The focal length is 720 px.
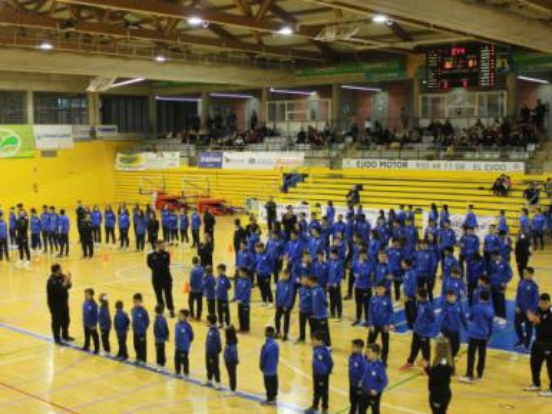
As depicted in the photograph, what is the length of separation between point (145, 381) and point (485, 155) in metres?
22.4

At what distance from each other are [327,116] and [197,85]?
25.7 feet

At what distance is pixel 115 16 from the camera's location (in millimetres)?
25810

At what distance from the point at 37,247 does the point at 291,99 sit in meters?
21.7

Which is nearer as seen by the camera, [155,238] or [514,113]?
[155,238]

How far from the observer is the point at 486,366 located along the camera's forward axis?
39.5 ft

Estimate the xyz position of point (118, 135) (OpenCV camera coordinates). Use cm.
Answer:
(-929, -423, 4197)

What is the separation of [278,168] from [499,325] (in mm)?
21429

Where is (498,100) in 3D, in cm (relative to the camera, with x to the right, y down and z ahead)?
(1029, -494, 3475)

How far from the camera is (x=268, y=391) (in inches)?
396

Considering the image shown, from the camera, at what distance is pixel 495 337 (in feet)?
45.1

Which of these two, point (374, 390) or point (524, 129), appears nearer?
point (374, 390)

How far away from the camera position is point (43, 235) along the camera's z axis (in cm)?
2302

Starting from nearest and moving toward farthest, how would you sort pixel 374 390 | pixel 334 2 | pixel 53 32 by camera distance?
pixel 374 390
pixel 334 2
pixel 53 32

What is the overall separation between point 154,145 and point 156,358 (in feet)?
103

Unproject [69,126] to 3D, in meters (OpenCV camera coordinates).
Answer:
(-11.25, -4.39, 38.63)

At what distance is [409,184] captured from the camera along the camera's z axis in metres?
30.9

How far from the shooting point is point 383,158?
32.9 meters

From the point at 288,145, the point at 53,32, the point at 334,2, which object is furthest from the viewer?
the point at 288,145

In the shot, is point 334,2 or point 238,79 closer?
point 334,2

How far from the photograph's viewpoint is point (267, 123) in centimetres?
4222

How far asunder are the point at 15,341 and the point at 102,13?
1439 cm

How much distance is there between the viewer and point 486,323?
11192mm
